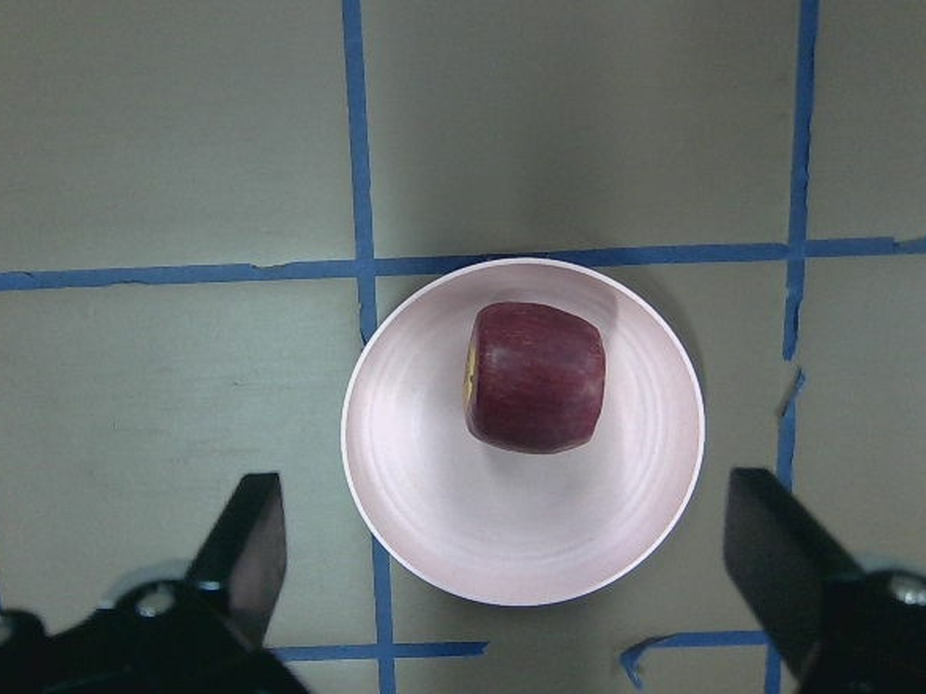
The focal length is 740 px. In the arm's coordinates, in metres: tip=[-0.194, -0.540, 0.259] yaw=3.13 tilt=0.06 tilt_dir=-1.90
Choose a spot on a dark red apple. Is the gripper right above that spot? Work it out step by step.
Dark red apple: pixel (537, 355)
Going straight down, the gripper lands at: (475, 329)
Error right in the picture: about 0.028 m
Error up in the picture: about -0.011 m
Picture right, in the arm's axes = (cos(yaw), sin(yaw)) = (cos(3.13), sin(3.13)) = (-1.000, 0.012)
Picture up, in the arm's axes = (-sin(yaw), cos(yaw)) = (-0.012, -1.000)
Move = error right * picture right + error up * picture up = 0.028 * (-1.000, 0.012) + (-0.011) * (-0.012, -1.000) = (-0.028, 0.011) m
New position = tip + move = (-0.194, -0.540) + (-0.028, 0.011) = (-0.222, -0.529) m
Distance to move = sqrt((-0.028)^2 + 0.011^2) = 0.030 m
Lined up (within 0.02 m)? 0.030 >= 0.02, so no
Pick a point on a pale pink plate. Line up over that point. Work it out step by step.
Pale pink plate: pixel (497, 527)
Going straight down, the gripper lands at: (475, 329)
Error right in the picture: about 0.013 m
Error up in the picture: about -0.128 m
Picture right, in the arm's axes = (cos(yaw), sin(yaw)) = (cos(3.13), sin(3.13)) = (-1.000, 0.012)
Picture up, in the arm's axes = (-sin(yaw), cos(yaw)) = (-0.012, -1.000)
Move = error right * picture right + error up * picture up = 0.013 * (-1.000, 0.012) + (-0.128) * (-0.012, -1.000) = (-0.011, 0.128) m
New position = tip + move = (-0.194, -0.540) + (-0.011, 0.128) = (-0.205, -0.412) m
Distance to move = sqrt((-0.011)^2 + 0.128^2) = 0.128 m
Already lined up (within 0.02 m)? 0.128 >= 0.02, so no
